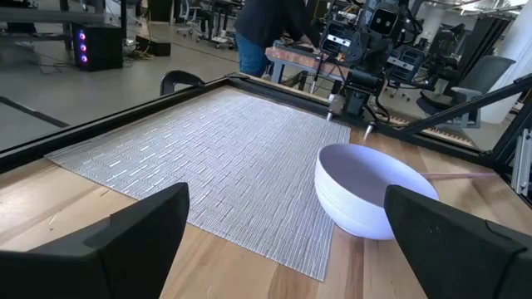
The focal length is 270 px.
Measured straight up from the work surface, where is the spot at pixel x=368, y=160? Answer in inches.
about 2.6 inches
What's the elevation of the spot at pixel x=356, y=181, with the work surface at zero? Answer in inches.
about 1.5 inches
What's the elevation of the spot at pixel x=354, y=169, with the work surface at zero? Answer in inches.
about 2.0 inches
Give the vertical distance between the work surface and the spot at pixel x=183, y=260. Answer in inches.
about 0.0 inches
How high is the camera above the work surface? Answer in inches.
about 9.0 inches
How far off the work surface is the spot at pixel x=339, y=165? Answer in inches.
about 2.1 inches
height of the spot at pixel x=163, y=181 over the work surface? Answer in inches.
about 0.0 inches
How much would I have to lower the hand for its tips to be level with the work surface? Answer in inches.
about 6.4 inches
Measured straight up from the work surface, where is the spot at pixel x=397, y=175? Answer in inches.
about 2.6 inches
